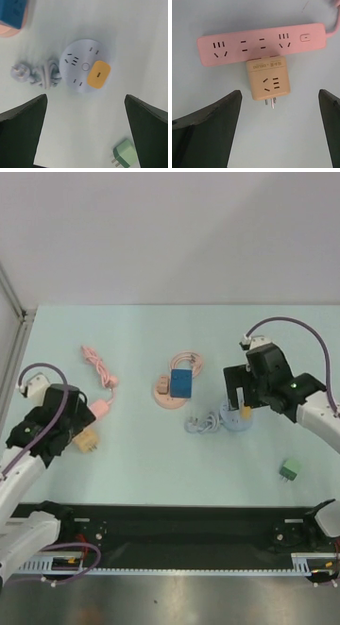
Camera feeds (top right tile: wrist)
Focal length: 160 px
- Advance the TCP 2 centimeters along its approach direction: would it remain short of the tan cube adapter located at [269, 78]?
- Yes.
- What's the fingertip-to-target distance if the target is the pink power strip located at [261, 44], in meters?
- About 0.12 meters.
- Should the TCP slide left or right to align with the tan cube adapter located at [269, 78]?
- Left.
